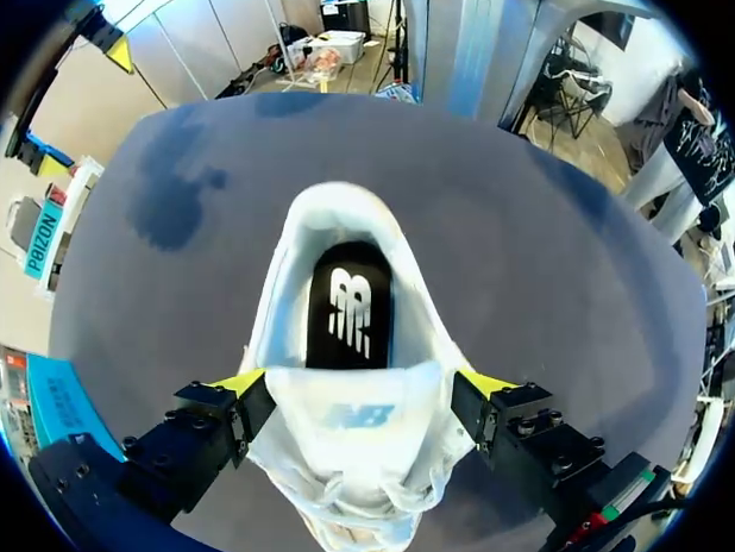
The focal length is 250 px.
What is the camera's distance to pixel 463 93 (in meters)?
0.451

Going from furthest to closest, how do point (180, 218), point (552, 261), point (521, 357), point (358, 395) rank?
point (180, 218), point (552, 261), point (521, 357), point (358, 395)

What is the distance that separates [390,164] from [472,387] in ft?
0.771

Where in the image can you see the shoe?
(344, 464)

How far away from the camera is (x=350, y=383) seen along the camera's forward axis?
0.092 metres

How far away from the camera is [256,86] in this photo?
159.1cm

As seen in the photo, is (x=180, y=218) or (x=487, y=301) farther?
(x=180, y=218)

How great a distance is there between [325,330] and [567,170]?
36.3 centimetres

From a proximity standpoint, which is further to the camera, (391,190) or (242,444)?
(391,190)

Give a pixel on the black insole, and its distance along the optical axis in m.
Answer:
(349, 319), 0.156 m

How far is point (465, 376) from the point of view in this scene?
0.090m

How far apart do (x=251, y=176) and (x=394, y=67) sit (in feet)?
3.452

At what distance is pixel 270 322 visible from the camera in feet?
0.387

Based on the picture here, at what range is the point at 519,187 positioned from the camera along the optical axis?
236 mm

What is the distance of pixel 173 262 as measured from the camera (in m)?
0.241

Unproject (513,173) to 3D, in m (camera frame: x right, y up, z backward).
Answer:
(0.171, 0.121, -0.242)

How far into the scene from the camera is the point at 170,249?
9.73 inches

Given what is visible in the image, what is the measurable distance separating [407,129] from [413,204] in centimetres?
11.4

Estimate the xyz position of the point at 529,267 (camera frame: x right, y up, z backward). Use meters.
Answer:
(0.159, 0.009, -0.210)
